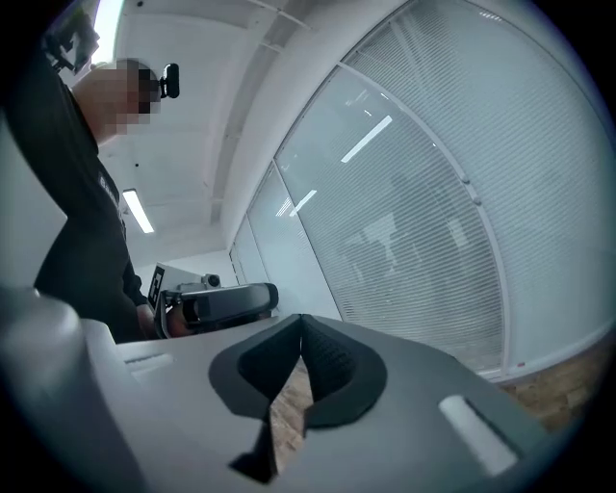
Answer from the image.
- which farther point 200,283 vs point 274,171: point 274,171
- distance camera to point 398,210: 0.75 m
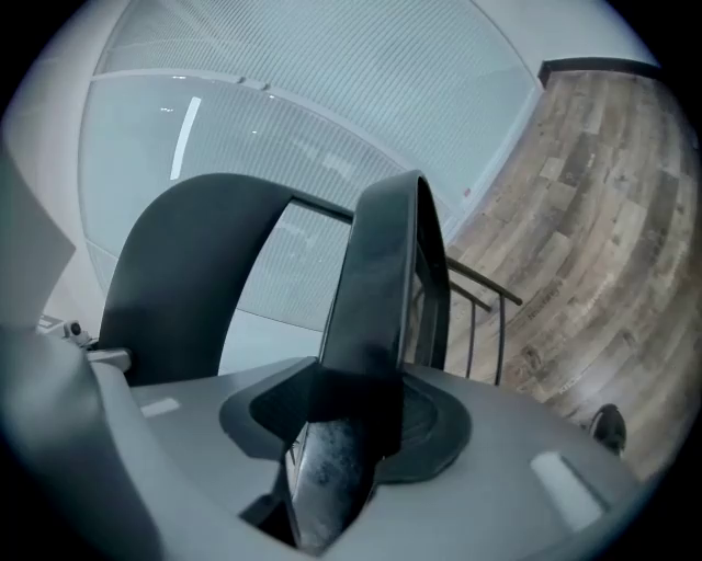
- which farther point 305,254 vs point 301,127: point 305,254
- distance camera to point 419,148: 0.57 m
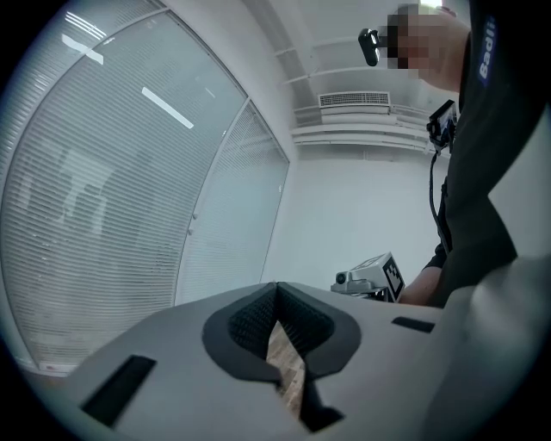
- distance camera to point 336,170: 1.86 m
